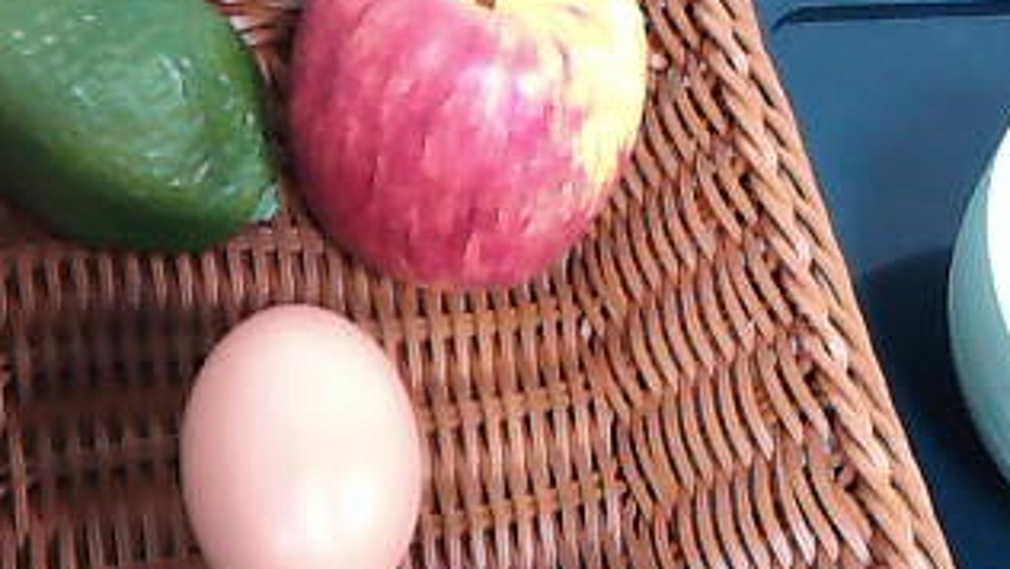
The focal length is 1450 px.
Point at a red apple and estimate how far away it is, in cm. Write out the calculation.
Position in the image: (468, 81)
Endpoints: (291, 65), (633, 129)
Size in pixels = sqrt((633 - 291)^2 + (129 - 65)^2) = 348 px
Physical size: about 6.7 cm
Distance from the camera = focal length * physical size / size in pixels = 1450 * 6.7 / 348 = 27.9 cm
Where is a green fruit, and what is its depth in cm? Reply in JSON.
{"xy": [43, 49], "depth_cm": 25.9}
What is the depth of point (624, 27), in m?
0.28
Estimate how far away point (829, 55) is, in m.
0.40
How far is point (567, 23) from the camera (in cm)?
27.0
